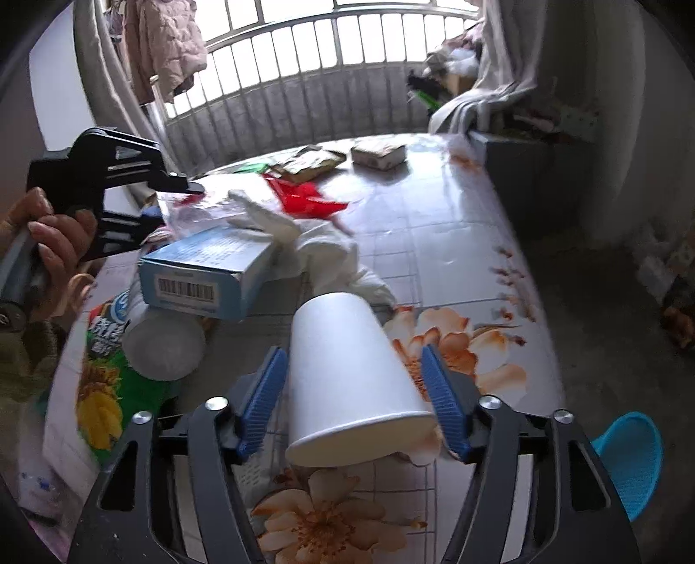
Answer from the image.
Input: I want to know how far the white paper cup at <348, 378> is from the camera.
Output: 10.1 cm
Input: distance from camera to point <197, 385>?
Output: 18.3 cm
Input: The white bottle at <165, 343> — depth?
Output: 14.9 cm
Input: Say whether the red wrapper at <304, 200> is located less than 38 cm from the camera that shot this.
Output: Yes
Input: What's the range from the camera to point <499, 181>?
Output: 69.9 cm
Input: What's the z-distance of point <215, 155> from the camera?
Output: 175.9 cm
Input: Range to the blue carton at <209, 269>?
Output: 13.4 cm
